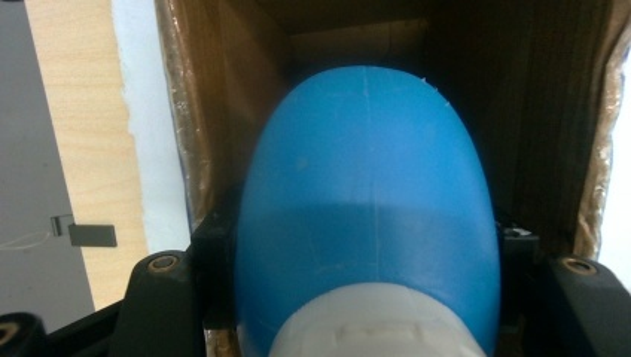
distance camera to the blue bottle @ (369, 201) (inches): 2.6
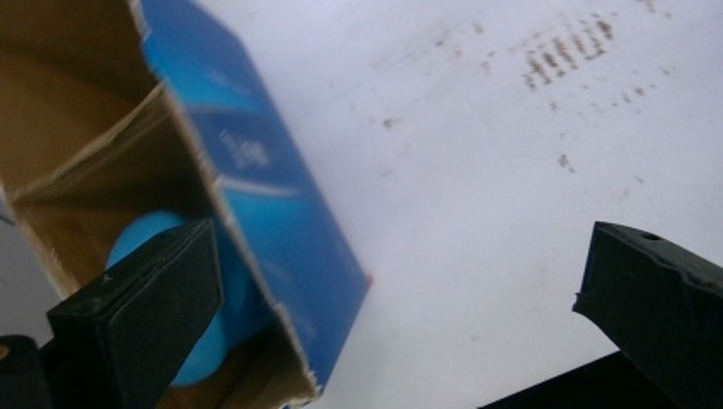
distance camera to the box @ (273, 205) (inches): 8.3
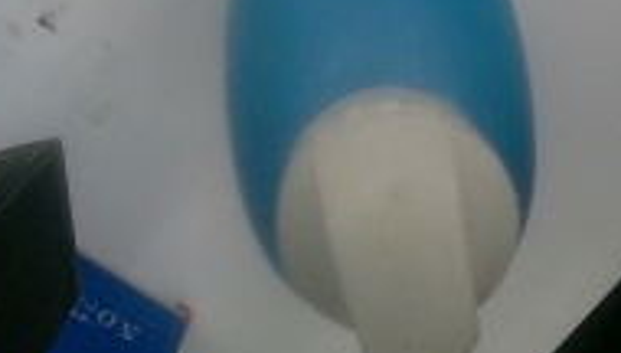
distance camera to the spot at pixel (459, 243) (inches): 3.4
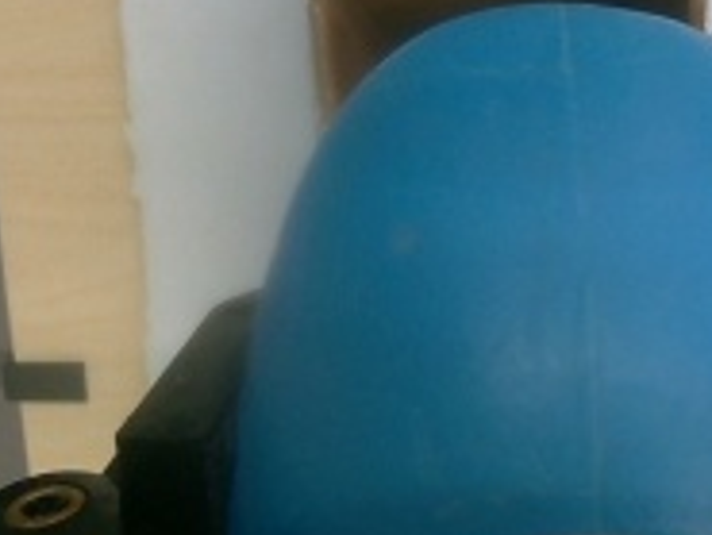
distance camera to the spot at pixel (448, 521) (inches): 2.5
